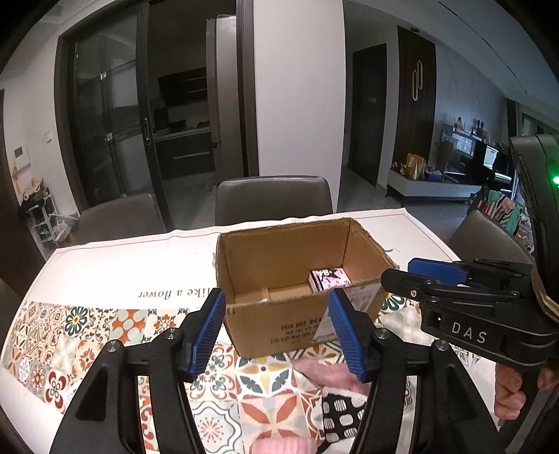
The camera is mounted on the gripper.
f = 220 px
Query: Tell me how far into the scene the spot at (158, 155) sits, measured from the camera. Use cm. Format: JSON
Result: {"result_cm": 280.7}
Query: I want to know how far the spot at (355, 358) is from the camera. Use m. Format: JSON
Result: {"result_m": 0.069}
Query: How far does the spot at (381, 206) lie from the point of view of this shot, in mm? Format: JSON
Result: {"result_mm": 2277}
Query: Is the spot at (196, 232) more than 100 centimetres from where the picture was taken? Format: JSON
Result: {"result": false}
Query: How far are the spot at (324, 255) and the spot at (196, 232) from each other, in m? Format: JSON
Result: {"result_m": 0.393}
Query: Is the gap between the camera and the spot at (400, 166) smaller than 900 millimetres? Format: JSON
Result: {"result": false}
